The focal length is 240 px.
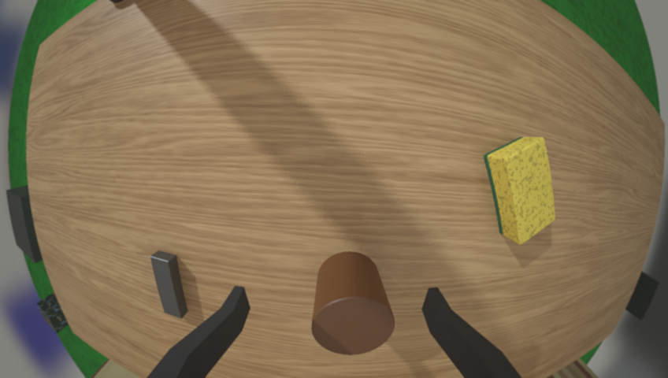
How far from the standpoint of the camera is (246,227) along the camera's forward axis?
7.98 inches

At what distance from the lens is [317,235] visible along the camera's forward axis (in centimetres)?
20.4

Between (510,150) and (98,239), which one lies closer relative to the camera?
(510,150)

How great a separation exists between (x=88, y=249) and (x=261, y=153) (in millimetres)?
326

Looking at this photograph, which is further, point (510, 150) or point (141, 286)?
point (141, 286)

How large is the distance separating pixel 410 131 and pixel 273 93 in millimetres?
117

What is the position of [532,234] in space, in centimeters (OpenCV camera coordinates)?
(18.7, 4.2, 16.7)

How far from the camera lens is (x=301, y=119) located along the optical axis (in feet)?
0.613

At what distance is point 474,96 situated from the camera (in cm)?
18.2

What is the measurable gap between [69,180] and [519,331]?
69.7cm

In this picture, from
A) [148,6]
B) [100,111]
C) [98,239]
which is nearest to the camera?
[148,6]

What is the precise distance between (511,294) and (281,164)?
0.306 m

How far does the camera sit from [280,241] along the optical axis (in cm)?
20.5

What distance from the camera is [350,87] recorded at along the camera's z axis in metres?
0.182

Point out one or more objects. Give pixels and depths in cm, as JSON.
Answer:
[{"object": "cylinder", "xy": [350, 305], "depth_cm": 13.8}, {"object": "sponge", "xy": [521, 187], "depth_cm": 16.0}, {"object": "block", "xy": [169, 283], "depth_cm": 19.6}]

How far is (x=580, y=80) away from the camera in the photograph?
0.171 m

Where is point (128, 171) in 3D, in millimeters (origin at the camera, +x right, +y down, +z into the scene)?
(-224, -19, 193)

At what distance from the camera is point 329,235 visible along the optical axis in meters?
0.204
